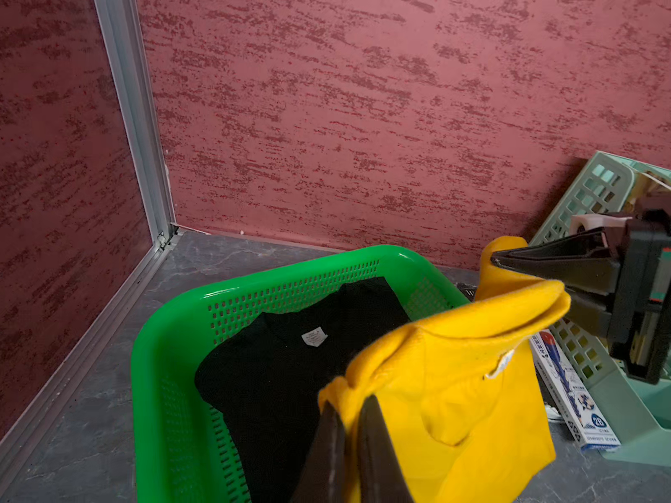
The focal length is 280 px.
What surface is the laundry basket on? It is on a grey, marble-patterned surface.
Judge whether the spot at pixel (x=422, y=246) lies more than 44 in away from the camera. nope
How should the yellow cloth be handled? Grip its edges firmly without tugging.
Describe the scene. A gripper at the bottom and another at the right are holding a yellow garment. Behind it, a black garment lies in a green plastic basket. A pale green basket and a small printed box are on the right, in front of a reddish patterned wall.
